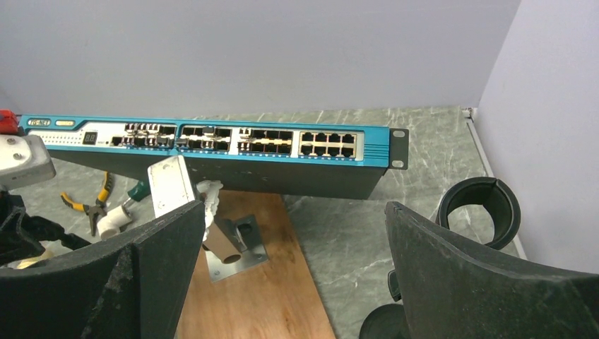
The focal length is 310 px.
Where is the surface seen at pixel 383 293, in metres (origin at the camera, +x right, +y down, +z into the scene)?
(0.122, 0.196, 0.478)

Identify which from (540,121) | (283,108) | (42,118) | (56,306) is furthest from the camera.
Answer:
(283,108)

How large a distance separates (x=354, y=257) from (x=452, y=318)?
45.5 centimetres

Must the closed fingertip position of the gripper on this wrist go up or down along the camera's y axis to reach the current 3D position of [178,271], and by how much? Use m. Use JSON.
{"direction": "down", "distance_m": 0.021}

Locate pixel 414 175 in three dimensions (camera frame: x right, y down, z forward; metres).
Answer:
(0.218, 0.015, 0.611)

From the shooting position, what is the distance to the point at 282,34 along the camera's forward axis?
61.6cm

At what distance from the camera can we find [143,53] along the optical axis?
673 mm

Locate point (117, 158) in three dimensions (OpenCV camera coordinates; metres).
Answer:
(-0.235, -0.012, 0.382)

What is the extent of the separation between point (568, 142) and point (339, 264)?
0.384 metres

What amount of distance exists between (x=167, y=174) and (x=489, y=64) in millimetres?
655

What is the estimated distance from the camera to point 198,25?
2.019 ft

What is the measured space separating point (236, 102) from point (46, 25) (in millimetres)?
419

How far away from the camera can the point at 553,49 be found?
459 millimetres

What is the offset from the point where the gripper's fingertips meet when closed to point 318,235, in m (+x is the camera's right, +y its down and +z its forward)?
(0.029, 0.102, 0.402)

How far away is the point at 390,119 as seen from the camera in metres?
0.717

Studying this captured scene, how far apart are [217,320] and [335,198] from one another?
291 millimetres

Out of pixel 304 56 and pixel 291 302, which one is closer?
pixel 291 302

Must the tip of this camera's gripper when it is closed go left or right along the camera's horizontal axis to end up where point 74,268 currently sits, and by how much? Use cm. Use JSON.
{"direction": "left", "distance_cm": 4.6}

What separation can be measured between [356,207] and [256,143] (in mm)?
308

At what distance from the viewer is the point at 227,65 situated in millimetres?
683

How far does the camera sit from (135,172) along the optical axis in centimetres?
49.1

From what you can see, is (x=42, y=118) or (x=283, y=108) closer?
(x=42, y=118)

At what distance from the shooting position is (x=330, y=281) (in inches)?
19.61

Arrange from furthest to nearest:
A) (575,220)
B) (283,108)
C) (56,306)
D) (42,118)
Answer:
(283,108), (575,220), (42,118), (56,306)

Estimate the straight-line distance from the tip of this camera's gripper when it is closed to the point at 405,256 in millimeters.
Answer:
57

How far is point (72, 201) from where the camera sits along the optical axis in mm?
655

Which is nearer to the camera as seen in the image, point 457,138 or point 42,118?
point 42,118
